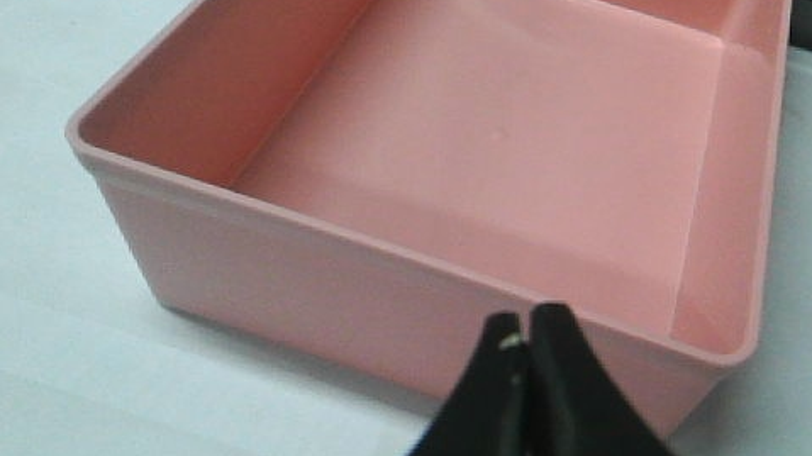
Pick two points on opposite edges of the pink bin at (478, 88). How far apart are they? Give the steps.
Real size ≈ 23.8 cm
Edges: (176, 22), (769, 190)
Apparent size = √((769 - 176)² + (190 - 22)²) = 616 px
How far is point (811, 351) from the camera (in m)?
0.388
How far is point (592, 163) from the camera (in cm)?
44.5
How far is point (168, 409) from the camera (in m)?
0.321
